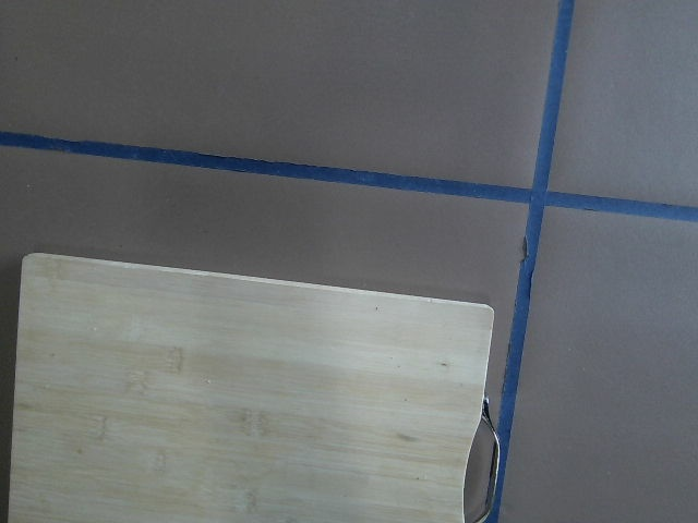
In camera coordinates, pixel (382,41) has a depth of 13.8 inches.
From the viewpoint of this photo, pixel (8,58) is 14.1 inches away.
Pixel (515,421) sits 14.4 inches from the camera.
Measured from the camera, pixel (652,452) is 14.3 inches away.
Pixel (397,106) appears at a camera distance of 13.9 inches.
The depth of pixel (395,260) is 14.2 inches.
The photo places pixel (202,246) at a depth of 14.3 inches.
